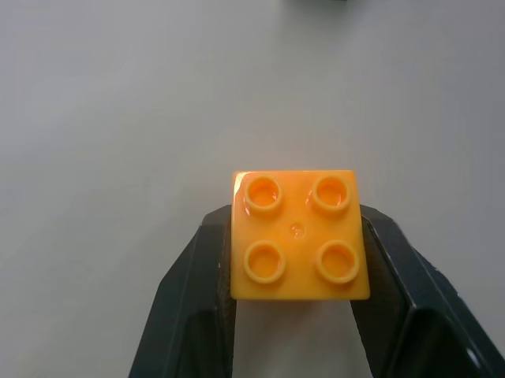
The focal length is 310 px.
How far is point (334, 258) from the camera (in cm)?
7.5
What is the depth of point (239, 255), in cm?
7.7
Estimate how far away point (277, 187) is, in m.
0.080
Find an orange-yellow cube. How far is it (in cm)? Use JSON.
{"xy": [298, 250], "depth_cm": 7.6}
